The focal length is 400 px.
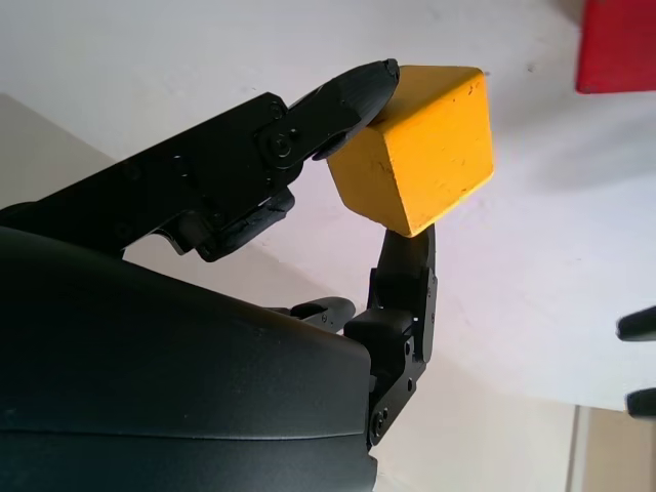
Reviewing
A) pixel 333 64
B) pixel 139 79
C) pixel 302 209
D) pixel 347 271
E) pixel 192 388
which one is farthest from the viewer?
pixel 347 271

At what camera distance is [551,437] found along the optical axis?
891mm

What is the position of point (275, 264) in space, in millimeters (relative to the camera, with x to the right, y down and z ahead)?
(-101, 29, 664)

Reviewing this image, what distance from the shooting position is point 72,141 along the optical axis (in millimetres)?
542

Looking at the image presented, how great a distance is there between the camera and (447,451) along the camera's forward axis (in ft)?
2.516

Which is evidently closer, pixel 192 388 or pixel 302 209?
pixel 192 388

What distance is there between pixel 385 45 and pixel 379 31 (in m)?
0.010

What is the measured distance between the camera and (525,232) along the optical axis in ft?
1.222

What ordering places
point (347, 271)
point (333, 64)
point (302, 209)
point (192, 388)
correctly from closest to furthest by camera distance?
point (192, 388) < point (333, 64) < point (302, 209) < point (347, 271)

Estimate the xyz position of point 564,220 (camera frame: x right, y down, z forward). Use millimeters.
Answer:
(194, -22, 341)

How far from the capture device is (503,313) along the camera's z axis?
0.527 metres

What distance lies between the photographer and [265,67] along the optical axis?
0.319 metres

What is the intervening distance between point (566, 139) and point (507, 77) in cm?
6.4

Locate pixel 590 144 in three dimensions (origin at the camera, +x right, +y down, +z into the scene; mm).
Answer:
(171, -69, 269)

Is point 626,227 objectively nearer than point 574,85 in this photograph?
No

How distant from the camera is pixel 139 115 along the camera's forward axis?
1.475ft

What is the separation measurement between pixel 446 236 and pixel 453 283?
0.107 m

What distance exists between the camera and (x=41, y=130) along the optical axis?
20.75 inches

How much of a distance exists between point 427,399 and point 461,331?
0.200 m

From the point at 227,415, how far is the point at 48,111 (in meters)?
0.606

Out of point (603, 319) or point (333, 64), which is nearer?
point (333, 64)

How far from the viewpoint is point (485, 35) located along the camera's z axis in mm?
233

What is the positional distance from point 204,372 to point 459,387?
821 millimetres
